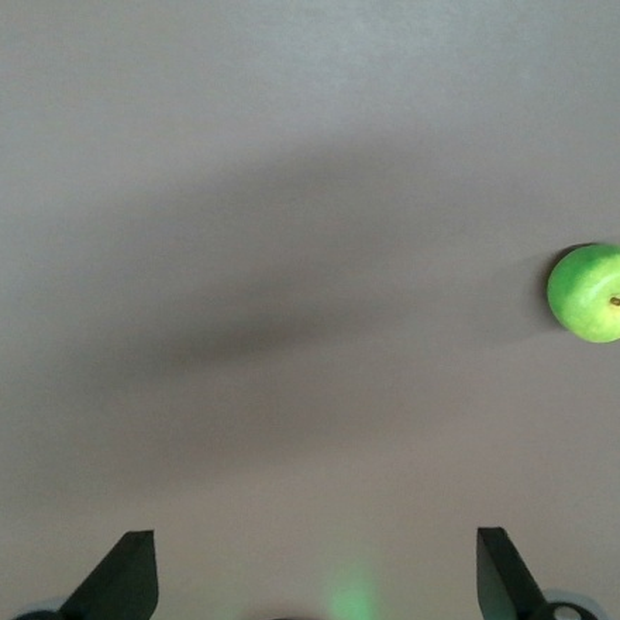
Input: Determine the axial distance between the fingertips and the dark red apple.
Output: Can't see any dark red apple
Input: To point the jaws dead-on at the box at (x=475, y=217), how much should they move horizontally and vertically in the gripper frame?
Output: Can't see any box
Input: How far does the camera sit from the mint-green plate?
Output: No mint-green plate in this image
